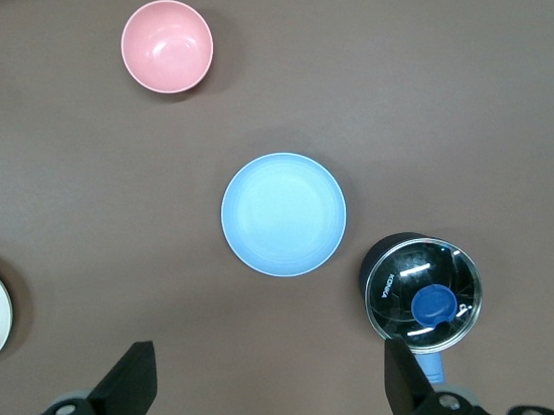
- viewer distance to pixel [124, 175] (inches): 25.6
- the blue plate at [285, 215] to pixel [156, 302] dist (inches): 10.3
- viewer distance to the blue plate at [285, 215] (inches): 25.2
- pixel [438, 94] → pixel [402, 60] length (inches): 3.1
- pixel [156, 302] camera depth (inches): 26.0
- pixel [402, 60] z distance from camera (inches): 23.9
